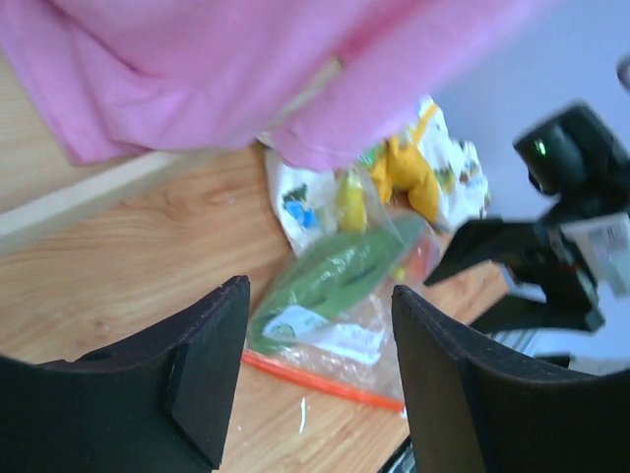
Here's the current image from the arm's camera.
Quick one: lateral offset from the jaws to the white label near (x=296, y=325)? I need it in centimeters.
Left: 2.7cm.
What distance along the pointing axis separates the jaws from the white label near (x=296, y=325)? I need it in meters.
0.107m.
